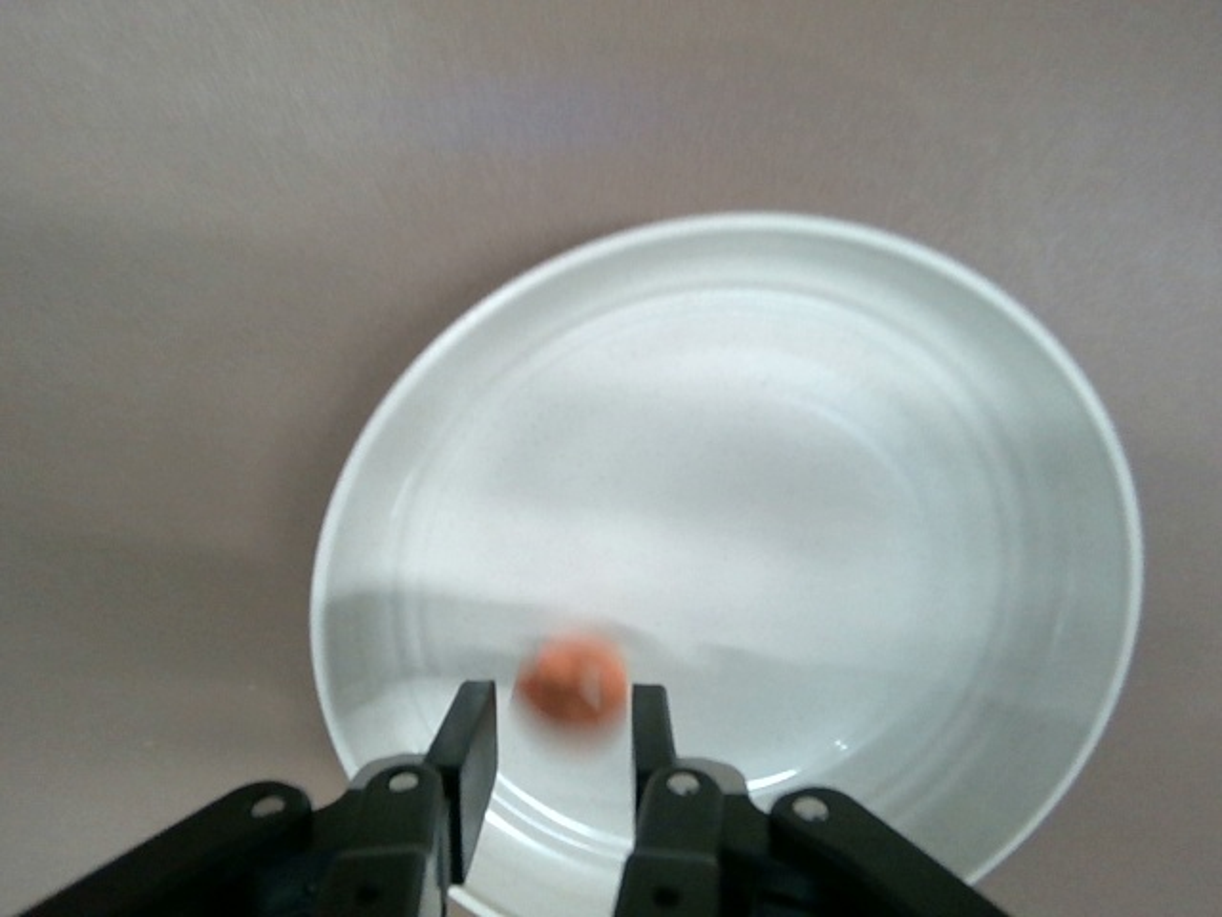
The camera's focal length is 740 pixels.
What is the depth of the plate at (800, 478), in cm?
17.1
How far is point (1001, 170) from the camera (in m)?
0.176
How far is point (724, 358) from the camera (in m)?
0.176
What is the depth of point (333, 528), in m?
0.164
